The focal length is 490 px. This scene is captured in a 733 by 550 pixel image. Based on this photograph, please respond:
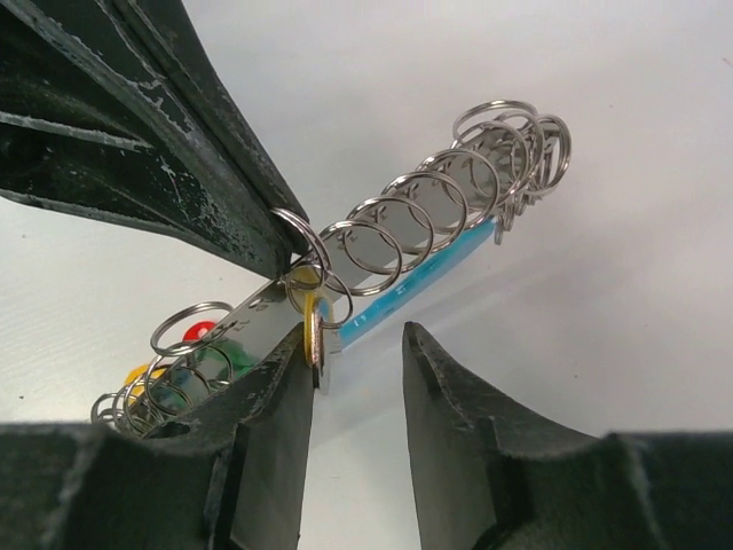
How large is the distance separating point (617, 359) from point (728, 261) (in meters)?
0.10

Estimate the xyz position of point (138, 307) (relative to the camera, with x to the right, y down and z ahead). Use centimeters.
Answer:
(-12.1, 1.7, 26.0)

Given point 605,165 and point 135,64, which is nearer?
point 135,64

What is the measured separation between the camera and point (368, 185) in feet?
1.00

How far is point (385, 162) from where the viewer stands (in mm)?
313

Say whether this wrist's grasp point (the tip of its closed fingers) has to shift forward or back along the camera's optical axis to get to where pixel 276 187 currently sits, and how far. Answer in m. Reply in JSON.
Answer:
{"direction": "back", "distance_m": 0.037}

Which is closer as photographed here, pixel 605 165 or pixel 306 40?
pixel 605 165

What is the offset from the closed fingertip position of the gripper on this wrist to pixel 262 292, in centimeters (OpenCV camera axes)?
(-2.7, -1.2, -0.9)

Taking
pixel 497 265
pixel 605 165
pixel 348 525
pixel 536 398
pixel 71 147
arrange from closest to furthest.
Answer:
pixel 71 147
pixel 348 525
pixel 536 398
pixel 497 265
pixel 605 165

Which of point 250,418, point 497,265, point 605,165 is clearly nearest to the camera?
point 250,418

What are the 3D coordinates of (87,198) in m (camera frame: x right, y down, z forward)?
(-0.069, -0.019, 0.121)

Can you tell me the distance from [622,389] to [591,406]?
20 mm

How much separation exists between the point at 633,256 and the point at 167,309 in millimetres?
265

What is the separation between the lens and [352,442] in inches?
9.15

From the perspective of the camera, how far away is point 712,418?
243 mm

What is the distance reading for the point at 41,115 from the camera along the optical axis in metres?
0.11

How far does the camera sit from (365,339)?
0.26 m

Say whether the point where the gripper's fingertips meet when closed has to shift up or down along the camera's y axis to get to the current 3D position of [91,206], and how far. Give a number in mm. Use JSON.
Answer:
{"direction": "up", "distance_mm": 34}

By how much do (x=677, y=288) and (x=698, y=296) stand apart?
0.01 metres

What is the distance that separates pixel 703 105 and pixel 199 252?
359 millimetres

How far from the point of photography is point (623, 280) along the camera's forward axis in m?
0.28

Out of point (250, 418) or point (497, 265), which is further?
point (497, 265)

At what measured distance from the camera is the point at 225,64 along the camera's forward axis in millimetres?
348

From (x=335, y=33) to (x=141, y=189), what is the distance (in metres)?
0.30

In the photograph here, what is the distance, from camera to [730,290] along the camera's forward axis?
278 millimetres

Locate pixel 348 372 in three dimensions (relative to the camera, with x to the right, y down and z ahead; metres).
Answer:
(-0.009, 0.049, 0.248)

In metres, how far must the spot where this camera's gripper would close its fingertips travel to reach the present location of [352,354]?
0.11
